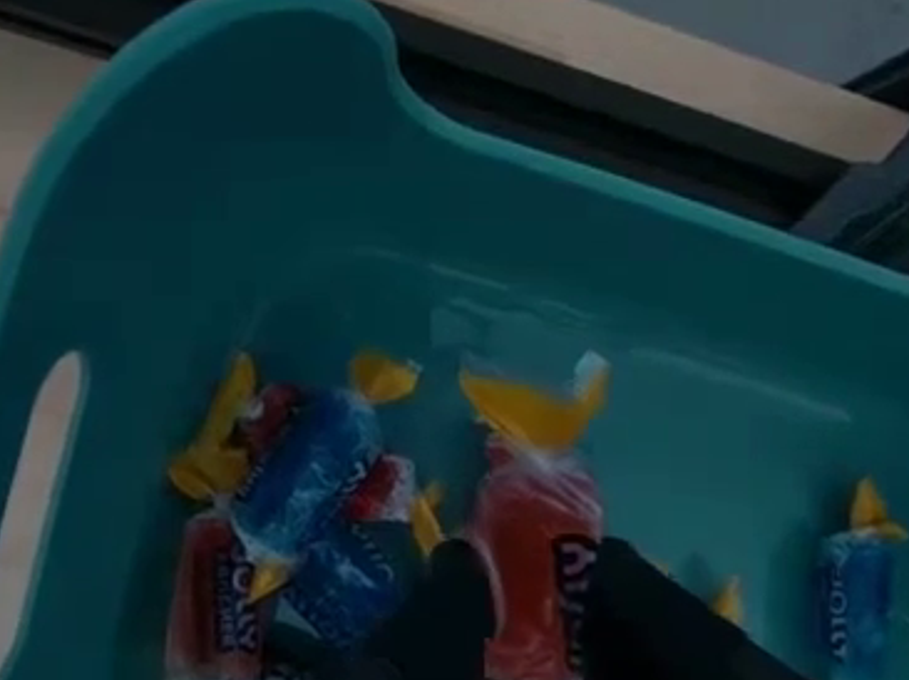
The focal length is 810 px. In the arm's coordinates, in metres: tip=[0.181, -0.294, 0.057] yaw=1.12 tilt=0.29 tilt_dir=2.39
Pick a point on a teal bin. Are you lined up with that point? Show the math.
Teal bin: pixel (266, 209)
Going straight down, the gripper lands at: (463, 499)
Error right in the picture ~ -0.036 m
Error up in the picture ~ 0.053 m
Picture right, in the arm's axes = (cos(yaw), sin(yaw)) = (cos(1.12), sin(1.12)) = (0.436, 0.900)
Picture up, in the arm's axes = (-sin(yaw), cos(yaw)) = (-0.900, 0.436)
Move = error right * picture right + error up * picture up = -0.036 * (0.436, 0.900) + 0.053 * (-0.900, 0.436) = (-0.063, -0.009) m
New position = tip + move = (0.181, -0.294) + (-0.063, -0.009) = (0.118, -0.303) m
Distance to move = sqrt((-0.063)**2 + (-0.009)**2) = 0.064 m
Lined up (within 0.02 m)? 0.064 >= 0.02, so no
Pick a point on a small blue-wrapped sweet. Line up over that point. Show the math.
Small blue-wrapped sweet: pixel (858, 552)
Going straight down, the gripper lands at: (463, 499)
Error right in the picture ~ 0.084 m
Error up in the picture ~ -0.011 m
Picture right, in the arm's axes = (cos(yaw), sin(yaw)) = (cos(1.12), sin(1.12)) = (0.436, 0.900)
Picture up, in the arm's axes = (-sin(yaw), cos(yaw)) = (-0.900, 0.436)
Move = error right * picture right + error up * picture up = 0.084 * (0.436, 0.900) + (-0.011) * (-0.900, 0.436) = (0.047, 0.071) m
New position = tip + move = (0.181, -0.294) + (0.047, 0.071) = (0.228, -0.223) m
Distance to move = sqrt(0.047**2 + 0.071**2) = 0.085 m
Lined up to begin with (within 0.02 m)? 0.085 >= 0.02, so no
